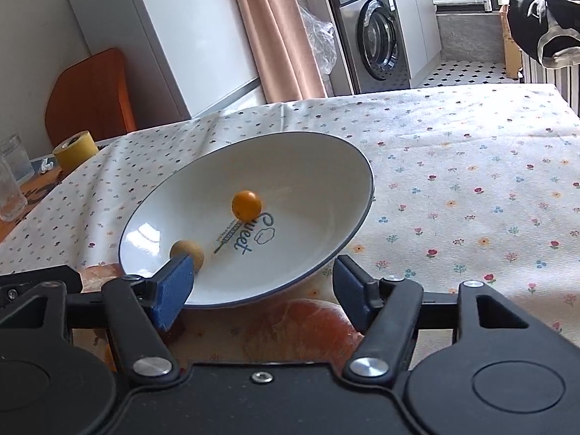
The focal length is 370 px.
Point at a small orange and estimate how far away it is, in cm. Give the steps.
Position in the image: (246, 203)
Edge pixels: (246, 190), (246, 222)
Apparent size = 222 − 190 = 32 px
Real size ≈ 2.7 cm
Distance from the camera = focal length × real size ÷ apparent size = 370 × 2.7 ÷ 32 = 31.2 cm
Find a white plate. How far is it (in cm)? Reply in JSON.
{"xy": [312, 181], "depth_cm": 31.5}
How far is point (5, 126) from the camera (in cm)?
115.7
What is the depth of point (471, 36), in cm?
221.3
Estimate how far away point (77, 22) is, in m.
1.292
